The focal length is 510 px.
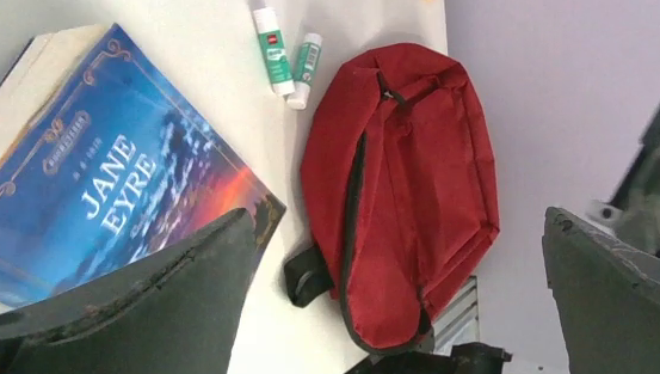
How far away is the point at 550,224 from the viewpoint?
13.3cm

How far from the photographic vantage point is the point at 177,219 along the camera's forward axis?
0.37m

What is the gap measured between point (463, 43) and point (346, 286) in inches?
22.36

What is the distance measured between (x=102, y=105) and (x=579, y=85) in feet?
2.41

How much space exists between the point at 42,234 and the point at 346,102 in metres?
0.30

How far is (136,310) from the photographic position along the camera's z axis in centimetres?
8.9

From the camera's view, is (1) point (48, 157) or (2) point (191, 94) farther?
(2) point (191, 94)

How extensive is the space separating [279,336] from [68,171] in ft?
0.89

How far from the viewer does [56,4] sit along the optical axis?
33.9 cm

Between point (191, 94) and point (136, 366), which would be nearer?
point (136, 366)

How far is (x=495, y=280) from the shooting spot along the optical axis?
3.019 feet

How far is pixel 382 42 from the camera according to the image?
0.68 metres

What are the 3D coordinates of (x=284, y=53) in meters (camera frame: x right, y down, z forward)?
(-0.041, -0.125, 0.482)

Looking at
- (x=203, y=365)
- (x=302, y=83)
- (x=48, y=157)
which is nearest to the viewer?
(x=203, y=365)

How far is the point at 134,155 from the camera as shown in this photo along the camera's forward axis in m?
0.34

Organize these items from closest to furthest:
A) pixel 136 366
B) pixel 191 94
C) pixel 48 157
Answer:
1. pixel 136 366
2. pixel 48 157
3. pixel 191 94

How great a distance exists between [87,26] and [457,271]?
59.0cm

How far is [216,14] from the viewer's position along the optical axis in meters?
0.44

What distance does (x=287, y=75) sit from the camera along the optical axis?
1.599ft

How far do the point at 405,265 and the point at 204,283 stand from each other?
1.836 feet

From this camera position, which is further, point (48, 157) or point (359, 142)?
point (359, 142)

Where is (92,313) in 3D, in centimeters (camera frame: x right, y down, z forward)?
(-3.4, 1.8, 8.2)

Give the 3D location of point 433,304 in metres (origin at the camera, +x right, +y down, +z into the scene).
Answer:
(0.145, 0.160, 0.702)
